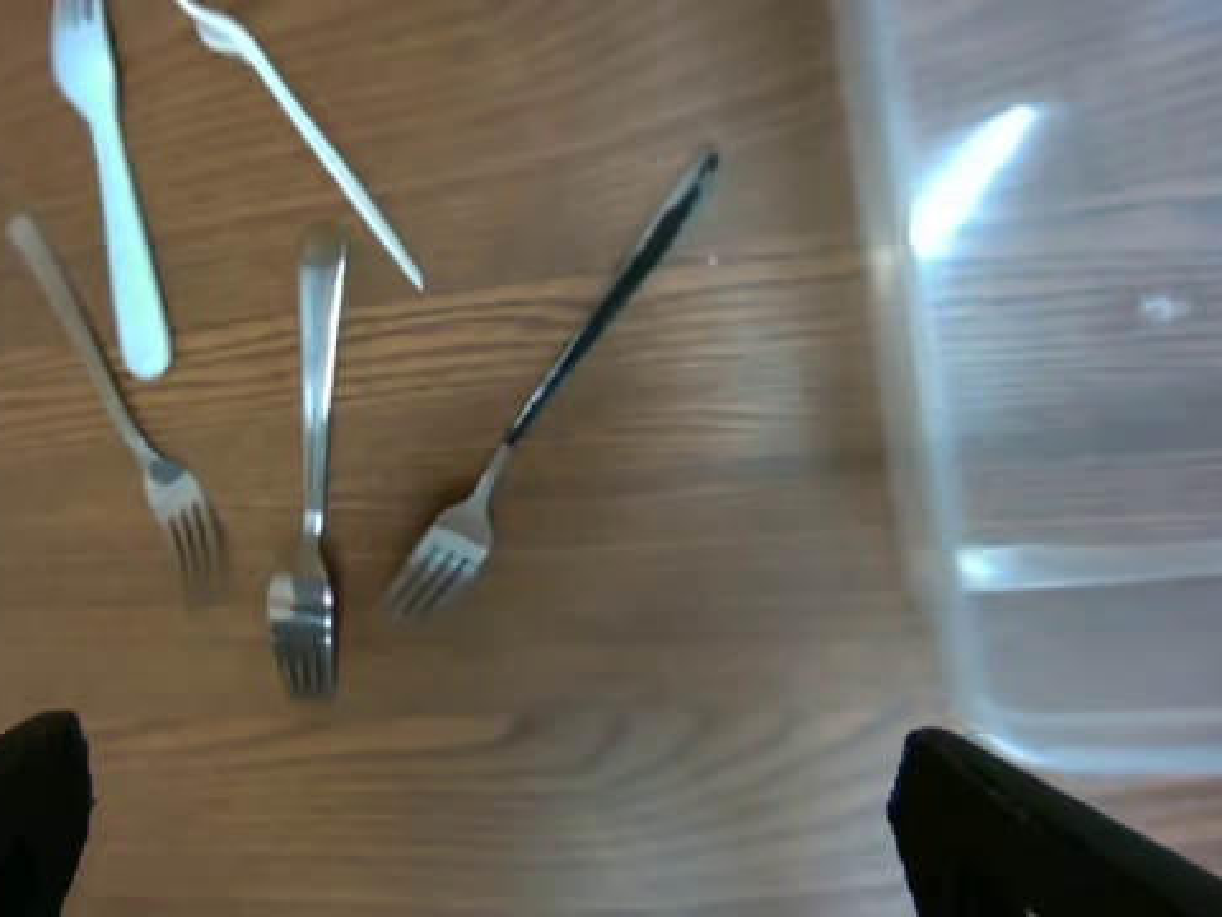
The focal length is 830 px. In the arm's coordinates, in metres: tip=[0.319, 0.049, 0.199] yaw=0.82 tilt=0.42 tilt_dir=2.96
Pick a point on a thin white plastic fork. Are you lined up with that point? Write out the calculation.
Thin white plastic fork: pixel (225, 36)
Spot straight below the gripper: (630, 494)
Offset right in the picture ~ -0.153 m
Offset up in the picture ~ 0.167 m
Picture right, in the arm's axes = (cos(yaw), sin(yaw)) = (cos(0.82), sin(0.82)) = (0.682, 0.731)
Picture up, in the arm's axes = (-sin(yaw), cos(yaw)) = (-0.731, 0.682)
Move = offset right * picture right + offset up * picture up = -0.153 * (0.682, 0.731) + 0.167 * (-0.731, 0.682) = (-0.226, 0.002) m
Target = tip + move = (0.319, 0.049) + (-0.226, 0.002) = (0.093, 0.051) m
Distance to move = sqrt((-0.226)**2 + 0.002**2) = 0.226 m
Lined up (within 0.02 m)? 0.226 >= 0.02, so no
